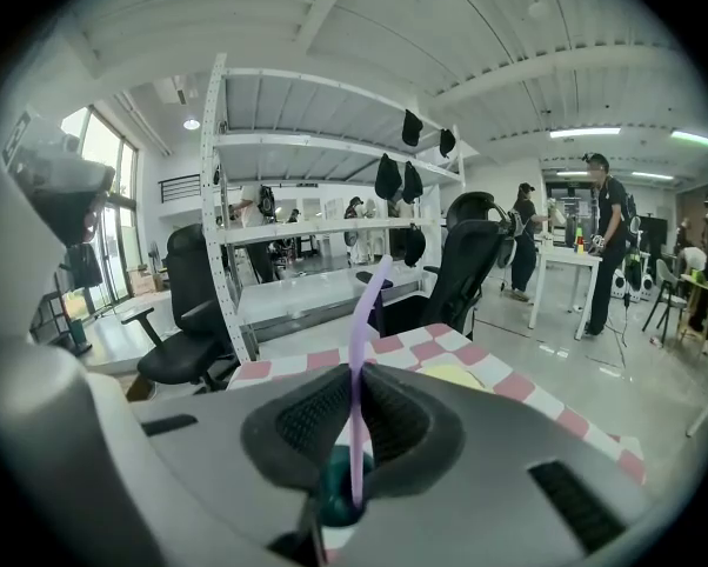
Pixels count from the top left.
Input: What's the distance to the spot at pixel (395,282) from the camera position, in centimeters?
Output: 112.8
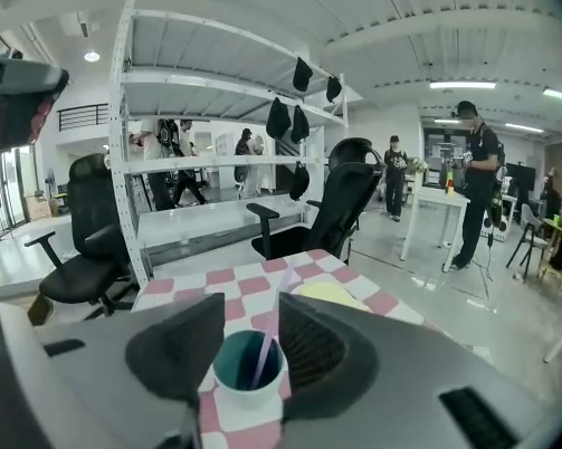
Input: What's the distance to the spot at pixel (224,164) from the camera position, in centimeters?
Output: 82.8
